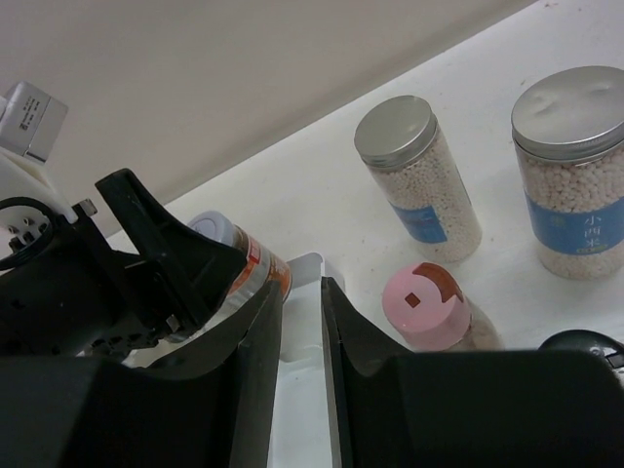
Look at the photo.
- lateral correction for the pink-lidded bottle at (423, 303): Right
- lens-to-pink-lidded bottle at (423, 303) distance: 22.6 centimeters
